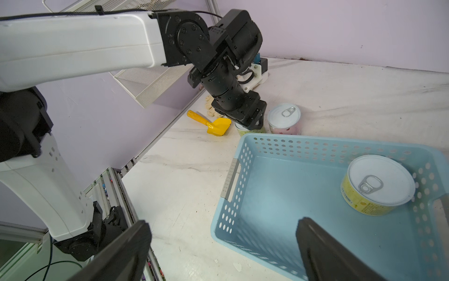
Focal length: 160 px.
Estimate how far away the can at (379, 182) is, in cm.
24.0
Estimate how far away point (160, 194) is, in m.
0.466
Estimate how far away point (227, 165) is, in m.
0.432
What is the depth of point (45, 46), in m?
0.165
